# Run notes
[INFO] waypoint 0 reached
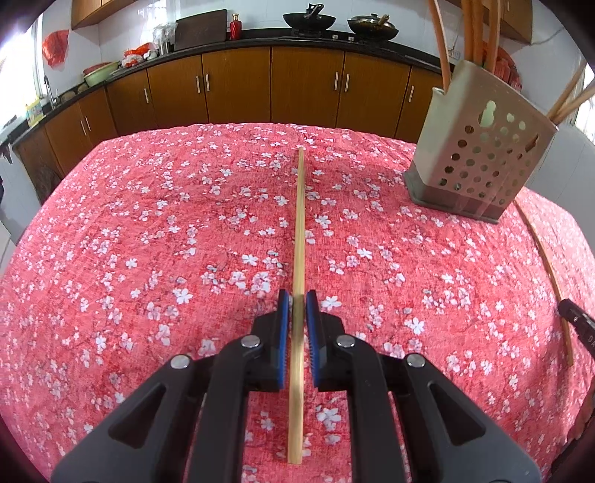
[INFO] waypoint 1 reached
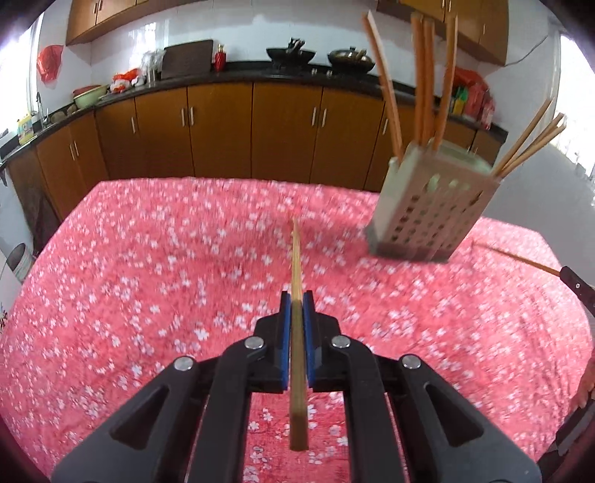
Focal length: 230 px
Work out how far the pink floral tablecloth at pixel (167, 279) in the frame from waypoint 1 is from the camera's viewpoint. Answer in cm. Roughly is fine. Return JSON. {"result_cm": 21}
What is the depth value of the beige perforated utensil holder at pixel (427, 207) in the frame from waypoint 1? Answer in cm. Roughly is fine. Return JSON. {"result_cm": 21}
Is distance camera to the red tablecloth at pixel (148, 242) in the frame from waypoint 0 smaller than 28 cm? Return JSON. {"result": true}
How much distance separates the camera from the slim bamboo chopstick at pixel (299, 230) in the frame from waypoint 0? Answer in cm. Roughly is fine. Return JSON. {"result_cm": 15}
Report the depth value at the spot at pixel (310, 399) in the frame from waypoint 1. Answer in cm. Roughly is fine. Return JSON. {"result_cm": 14}
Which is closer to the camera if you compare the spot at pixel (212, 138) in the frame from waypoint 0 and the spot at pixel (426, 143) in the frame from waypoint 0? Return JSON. {"result": "spot at pixel (426, 143) in the frame from waypoint 0"}
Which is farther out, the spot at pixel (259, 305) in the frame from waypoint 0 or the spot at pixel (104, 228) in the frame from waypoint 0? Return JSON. {"result": "spot at pixel (104, 228) in the frame from waypoint 0"}
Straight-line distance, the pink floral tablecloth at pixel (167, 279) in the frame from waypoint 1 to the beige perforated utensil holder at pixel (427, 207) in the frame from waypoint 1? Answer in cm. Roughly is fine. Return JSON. {"result_cm": 28}
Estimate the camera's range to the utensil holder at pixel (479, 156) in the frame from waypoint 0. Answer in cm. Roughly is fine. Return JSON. {"result_cm": 14}
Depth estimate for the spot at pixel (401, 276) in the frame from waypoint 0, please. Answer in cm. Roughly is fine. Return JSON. {"result_cm": 14}
